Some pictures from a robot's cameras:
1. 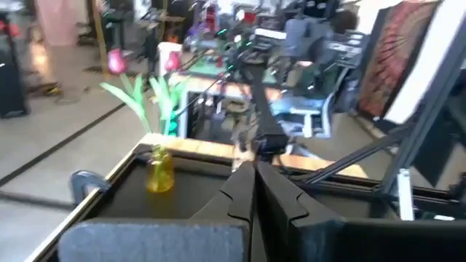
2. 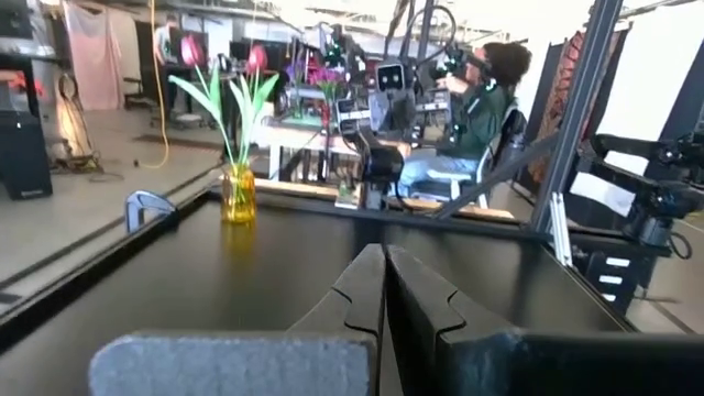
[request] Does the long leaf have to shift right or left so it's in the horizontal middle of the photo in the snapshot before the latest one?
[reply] right
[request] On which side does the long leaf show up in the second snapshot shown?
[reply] left
